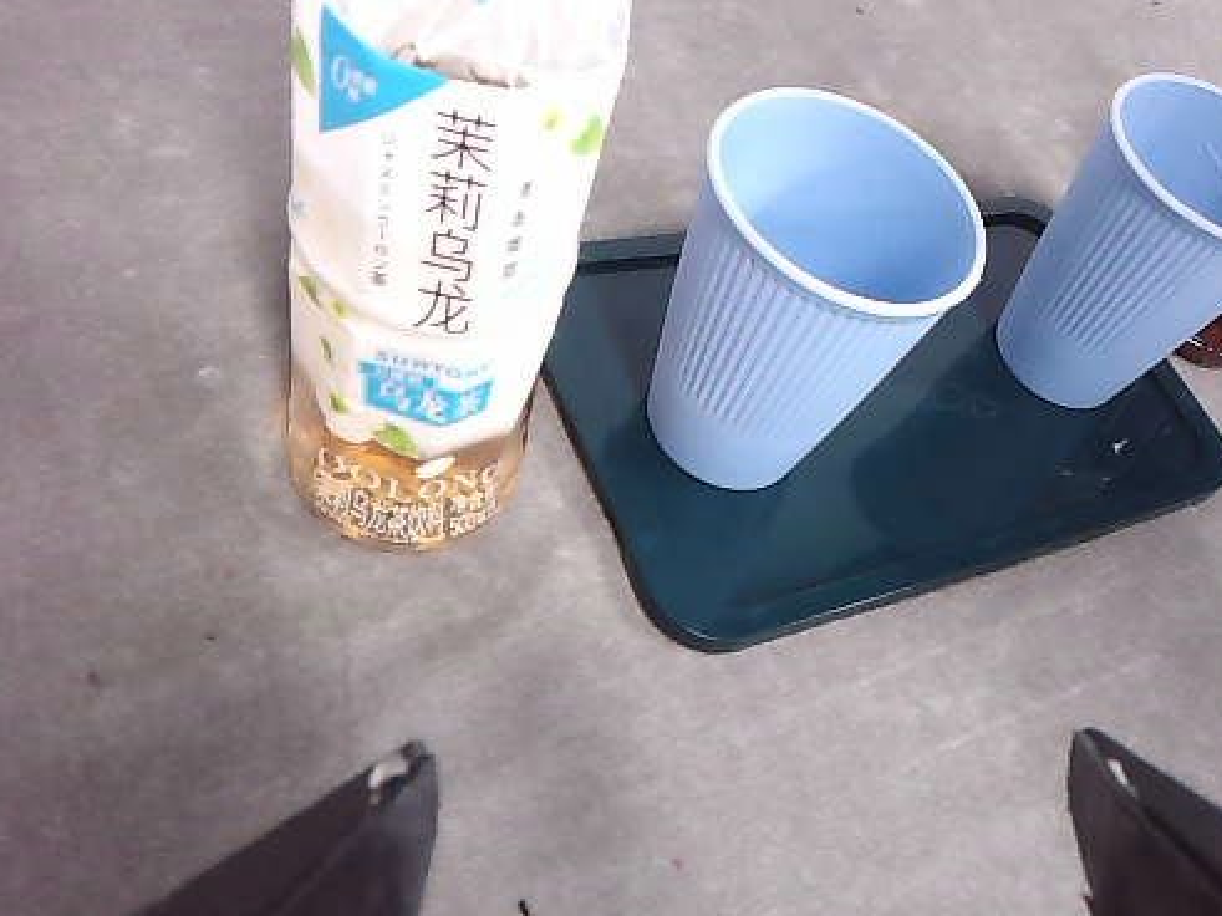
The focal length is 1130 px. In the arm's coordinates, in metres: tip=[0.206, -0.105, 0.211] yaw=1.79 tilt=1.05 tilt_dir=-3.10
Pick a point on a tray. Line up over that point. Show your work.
Tray: at (934, 499)
Spot straight below the gripper: below the image
Error right in the image ≈ 0.117 m
Error up in the image ≈ 0.195 m
Image right, in the arm's axes = (cos(yaw), sin(yaw)) = (cos(1.79), sin(1.79)) = (-0.217, 0.976)
Image up, in the arm's axes = (-sin(yaw), cos(yaw)) = (-0.976, -0.217)
Move = error right × image right + error up × image up = 0.117 × (-0.217, 0.976) + 0.195 × (-0.976, -0.217) = (-0.216, 0.072) m
New position = tip + move = (0.206, -0.105) + (-0.216, 0.072) = (-0.010, -0.033) m
Length of the move = √((-0.216)² + 0.072²) = 0.228 m
Lined up to begin with (within 0.02 m)? 0.228 ≥ 0.02, so no
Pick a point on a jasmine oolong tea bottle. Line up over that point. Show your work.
Jasmine oolong tea bottle: at (441, 222)
Spot straight below the gripper: below the image
Error right in the image ≈ -0.052 m
Error up in the image ≈ 0.128 m
Image right, in the arm's axes = (cos(yaw), sin(yaw)) = (cos(1.79), sin(1.79)) = (-0.217, 0.976)
Image up, in the arm's axes = (-sin(yaw), cos(yaw)) = (-0.976, -0.217)
Move = error right × image right + error up × image up = -0.052 × (-0.217, 0.976) + 0.128 × (-0.976, -0.217) = (-0.114, -0.079) m
New position = tip + move = (0.206, -0.105) + (-0.114, -0.079) = (0.092, -0.184) m
Length of the move = √((-0.114)² + (-0.079)²) = 0.139 m
Lined up to begin with (within 0.02 m)? 0.139 ≥ 0.02, so no
